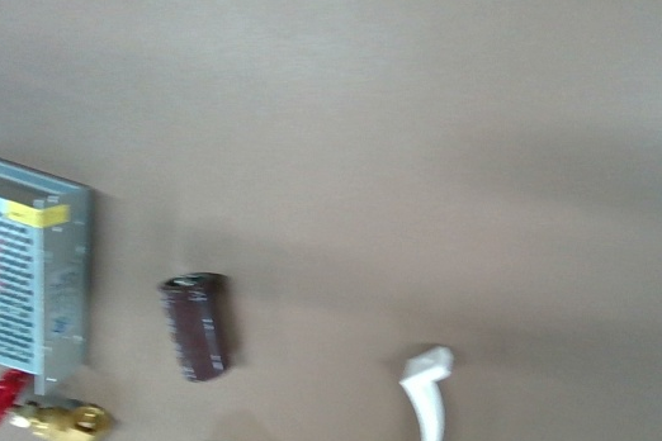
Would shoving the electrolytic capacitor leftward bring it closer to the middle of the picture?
no
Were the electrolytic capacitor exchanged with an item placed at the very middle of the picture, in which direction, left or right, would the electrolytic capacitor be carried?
right
